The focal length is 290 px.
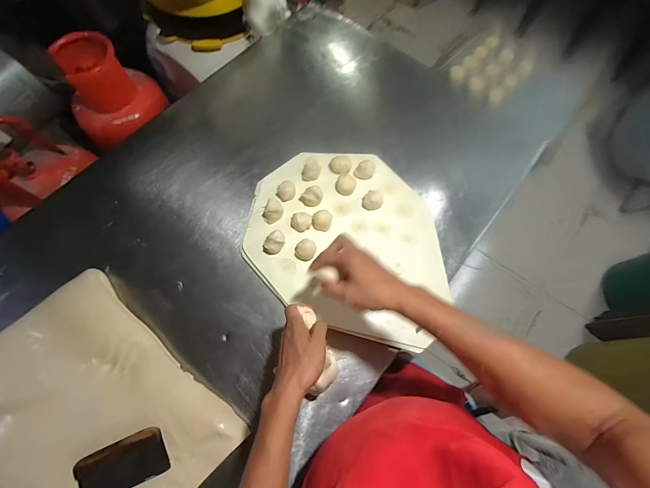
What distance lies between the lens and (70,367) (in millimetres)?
554

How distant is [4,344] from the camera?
0.55m

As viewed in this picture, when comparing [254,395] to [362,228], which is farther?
[362,228]

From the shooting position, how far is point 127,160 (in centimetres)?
73.2

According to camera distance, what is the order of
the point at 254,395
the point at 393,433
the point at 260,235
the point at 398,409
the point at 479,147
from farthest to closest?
the point at 479,147
the point at 260,235
the point at 254,395
the point at 398,409
the point at 393,433

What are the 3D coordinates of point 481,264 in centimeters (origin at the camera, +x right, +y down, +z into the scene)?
(80.5, 10.4, 149.7)

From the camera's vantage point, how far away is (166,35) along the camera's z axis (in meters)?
0.98

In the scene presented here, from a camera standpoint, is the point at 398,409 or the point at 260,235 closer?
the point at 398,409

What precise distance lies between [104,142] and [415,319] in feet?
3.99

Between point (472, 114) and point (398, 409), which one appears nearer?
point (398, 409)

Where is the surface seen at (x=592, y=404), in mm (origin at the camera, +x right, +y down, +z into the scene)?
(267, 160, 290)

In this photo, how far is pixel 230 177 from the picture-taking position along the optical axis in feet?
2.42

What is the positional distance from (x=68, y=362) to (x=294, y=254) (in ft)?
1.56

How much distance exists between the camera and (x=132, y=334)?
580mm

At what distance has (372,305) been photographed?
0.40m

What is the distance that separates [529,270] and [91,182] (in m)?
1.73

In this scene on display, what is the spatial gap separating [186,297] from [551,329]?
62.44 inches

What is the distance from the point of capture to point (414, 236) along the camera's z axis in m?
0.65

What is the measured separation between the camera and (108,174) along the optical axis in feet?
2.34

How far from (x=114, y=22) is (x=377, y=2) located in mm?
1894

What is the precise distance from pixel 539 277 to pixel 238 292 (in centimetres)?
144.2

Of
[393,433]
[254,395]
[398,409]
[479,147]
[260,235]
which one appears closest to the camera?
[393,433]

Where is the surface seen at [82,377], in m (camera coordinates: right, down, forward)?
(-0.455, 0.250, 0.549)
